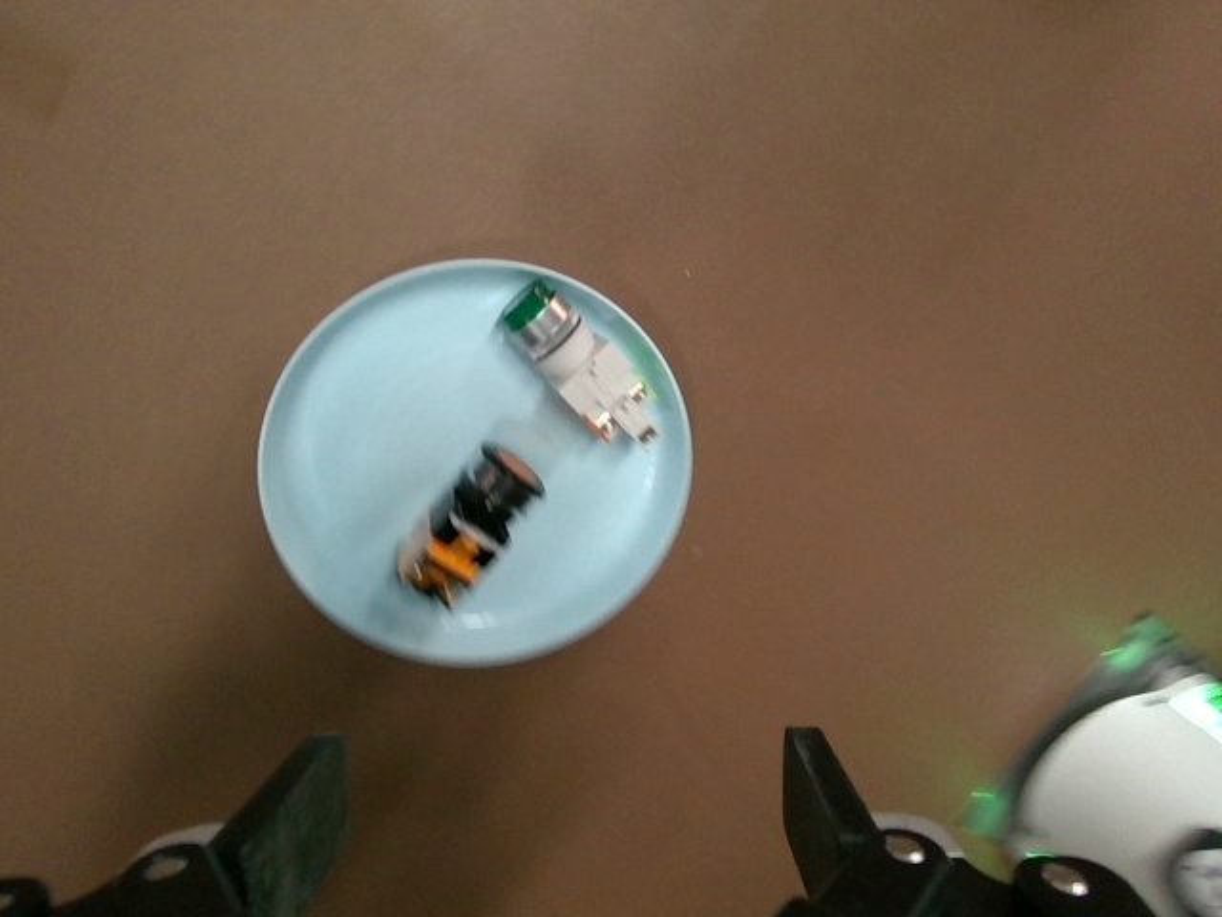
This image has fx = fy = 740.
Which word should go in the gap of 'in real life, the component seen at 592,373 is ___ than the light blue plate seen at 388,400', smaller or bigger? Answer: smaller
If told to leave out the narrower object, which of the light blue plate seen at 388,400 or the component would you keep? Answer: the light blue plate
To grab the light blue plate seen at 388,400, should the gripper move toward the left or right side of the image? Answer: left
